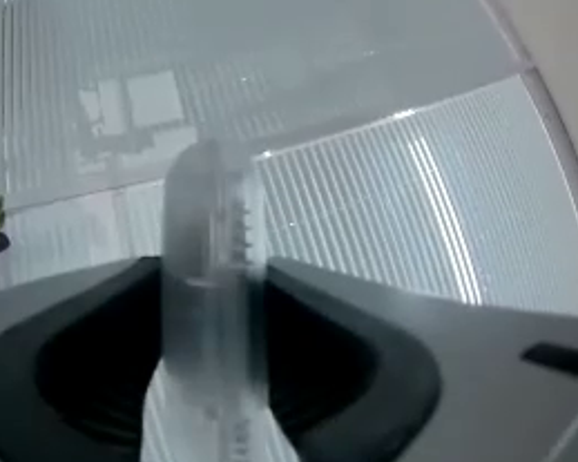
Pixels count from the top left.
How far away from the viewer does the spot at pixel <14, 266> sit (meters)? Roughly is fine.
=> Looks like 0.51 meters.
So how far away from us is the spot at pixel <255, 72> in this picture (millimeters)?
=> That's 676 millimeters.
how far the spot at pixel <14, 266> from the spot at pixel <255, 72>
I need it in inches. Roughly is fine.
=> Somewhere around 25 inches.
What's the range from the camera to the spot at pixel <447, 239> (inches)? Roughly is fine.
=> I'd say 33 inches.
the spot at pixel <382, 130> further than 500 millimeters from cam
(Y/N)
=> Y
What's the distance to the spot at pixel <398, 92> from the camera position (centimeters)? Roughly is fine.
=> Its depth is about 80 centimeters.
